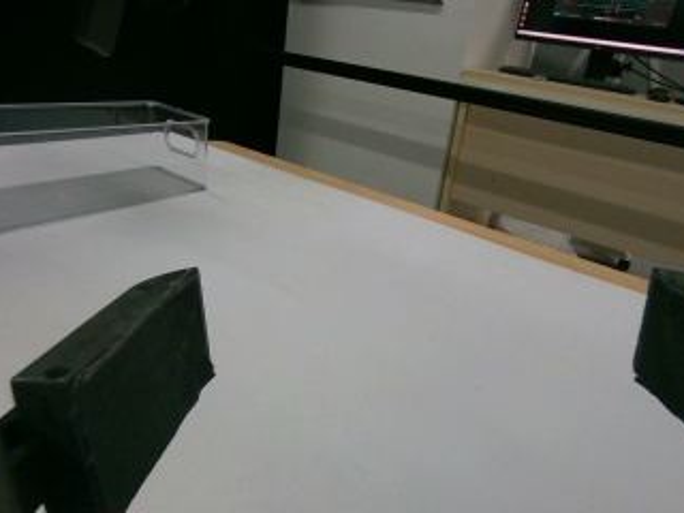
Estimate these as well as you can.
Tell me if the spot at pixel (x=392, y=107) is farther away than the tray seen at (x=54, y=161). Yes.
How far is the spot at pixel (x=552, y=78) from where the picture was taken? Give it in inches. I'd estimate 57.0 in.
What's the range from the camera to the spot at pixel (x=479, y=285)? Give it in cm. Roughly 37.2 cm from the viewpoint.
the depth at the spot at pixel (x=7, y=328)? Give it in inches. Looks like 10.6 in.
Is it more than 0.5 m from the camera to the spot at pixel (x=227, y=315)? No.
